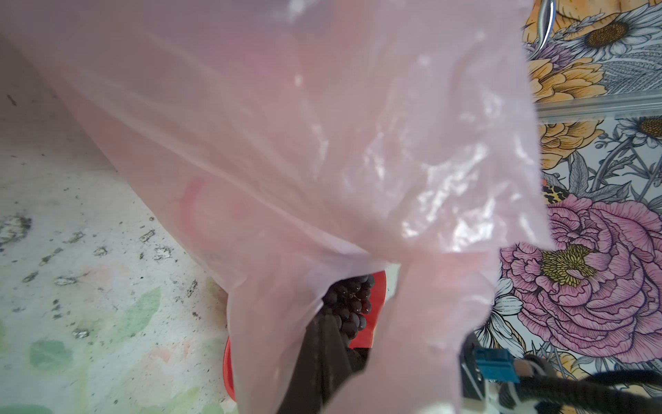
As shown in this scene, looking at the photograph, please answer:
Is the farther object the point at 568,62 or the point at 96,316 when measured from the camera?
the point at 568,62

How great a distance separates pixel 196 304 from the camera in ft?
0.624

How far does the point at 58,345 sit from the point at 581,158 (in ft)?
3.097

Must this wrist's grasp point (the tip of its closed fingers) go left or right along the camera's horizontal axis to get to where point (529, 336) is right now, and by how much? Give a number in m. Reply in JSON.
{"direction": "right", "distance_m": 0.506}

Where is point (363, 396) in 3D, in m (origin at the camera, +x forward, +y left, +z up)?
(0.074, -0.013, -0.059)

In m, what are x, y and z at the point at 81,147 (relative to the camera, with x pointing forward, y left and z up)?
(0.134, 0.139, 0.028)

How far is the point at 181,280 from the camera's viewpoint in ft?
0.591

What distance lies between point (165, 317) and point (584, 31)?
0.774m

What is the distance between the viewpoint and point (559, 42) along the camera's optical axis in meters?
0.473

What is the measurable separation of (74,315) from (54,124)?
0.103 metres

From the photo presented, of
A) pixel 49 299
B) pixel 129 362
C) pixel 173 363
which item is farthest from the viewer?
pixel 173 363

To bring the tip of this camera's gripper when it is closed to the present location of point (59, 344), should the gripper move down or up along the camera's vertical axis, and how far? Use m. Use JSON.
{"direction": "down", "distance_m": 0.028}

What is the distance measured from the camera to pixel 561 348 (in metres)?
0.532

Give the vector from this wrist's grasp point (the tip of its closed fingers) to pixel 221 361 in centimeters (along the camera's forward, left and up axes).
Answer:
(11.7, 9.1, -8.6)

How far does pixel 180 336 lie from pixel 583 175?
87.5 cm

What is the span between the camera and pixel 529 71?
0.550 meters

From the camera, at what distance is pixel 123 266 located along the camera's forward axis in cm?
15.3

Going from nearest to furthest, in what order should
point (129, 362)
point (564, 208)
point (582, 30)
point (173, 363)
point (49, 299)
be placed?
1. point (49, 299)
2. point (129, 362)
3. point (173, 363)
4. point (582, 30)
5. point (564, 208)

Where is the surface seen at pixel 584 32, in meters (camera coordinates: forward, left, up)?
(0.444, -0.502, 0.297)

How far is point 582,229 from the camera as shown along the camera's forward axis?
0.558 metres

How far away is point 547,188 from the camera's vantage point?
24.16 inches

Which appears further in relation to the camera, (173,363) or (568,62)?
(568,62)

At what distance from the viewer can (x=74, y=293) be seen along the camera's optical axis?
0.137 metres

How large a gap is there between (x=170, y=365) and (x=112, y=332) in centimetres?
5.2

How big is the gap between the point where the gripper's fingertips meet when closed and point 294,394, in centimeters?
3.5

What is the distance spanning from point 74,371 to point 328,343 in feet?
0.564

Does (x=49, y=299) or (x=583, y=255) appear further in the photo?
(x=583, y=255)
